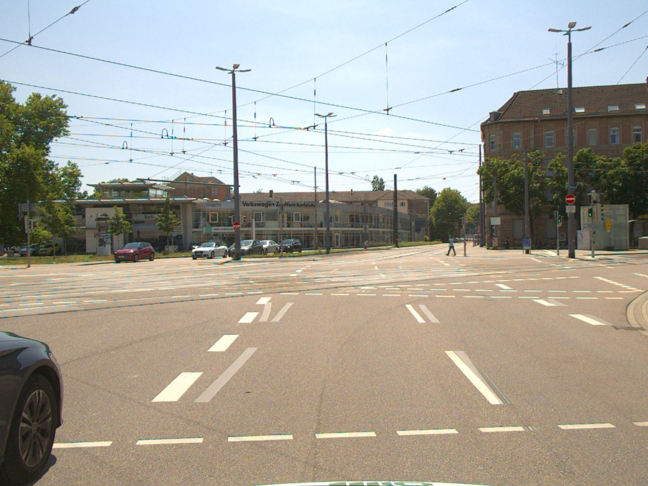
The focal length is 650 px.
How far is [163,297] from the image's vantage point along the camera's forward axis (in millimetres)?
16530

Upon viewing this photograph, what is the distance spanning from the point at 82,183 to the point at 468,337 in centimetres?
6964

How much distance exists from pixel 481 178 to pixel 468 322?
65.2 metres

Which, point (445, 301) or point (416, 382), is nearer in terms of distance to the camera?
point (416, 382)

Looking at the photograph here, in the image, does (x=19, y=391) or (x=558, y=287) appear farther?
(x=558, y=287)

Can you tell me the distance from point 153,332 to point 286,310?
342cm

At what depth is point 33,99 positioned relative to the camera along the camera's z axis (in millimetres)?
72775

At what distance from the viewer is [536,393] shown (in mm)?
6658

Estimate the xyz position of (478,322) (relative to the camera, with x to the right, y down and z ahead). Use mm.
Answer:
(2894, 1417, 12137)

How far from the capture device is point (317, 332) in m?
10.9

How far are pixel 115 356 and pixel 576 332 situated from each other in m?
7.37

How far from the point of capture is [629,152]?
229ft

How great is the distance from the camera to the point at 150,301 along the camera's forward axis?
15507 mm

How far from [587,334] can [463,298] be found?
5.65 m

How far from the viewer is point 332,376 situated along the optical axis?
25.0ft

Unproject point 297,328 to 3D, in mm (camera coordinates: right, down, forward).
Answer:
(-468, 1429, 11485)

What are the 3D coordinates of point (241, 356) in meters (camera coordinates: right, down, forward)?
(-1.11, 1.46, 8.88)

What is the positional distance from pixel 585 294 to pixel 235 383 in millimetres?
12255

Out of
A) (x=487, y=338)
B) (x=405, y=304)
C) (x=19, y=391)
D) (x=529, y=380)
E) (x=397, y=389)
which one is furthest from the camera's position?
(x=405, y=304)

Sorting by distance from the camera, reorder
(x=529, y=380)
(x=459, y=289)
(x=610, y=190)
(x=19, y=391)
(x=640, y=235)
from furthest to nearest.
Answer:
(x=610, y=190)
(x=640, y=235)
(x=459, y=289)
(x=529, y=380)
(x=19, y=391)

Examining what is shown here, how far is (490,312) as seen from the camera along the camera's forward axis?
44.6ft

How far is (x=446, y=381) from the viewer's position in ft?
23.4

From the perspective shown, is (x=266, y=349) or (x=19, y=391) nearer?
(x=19, y=391)
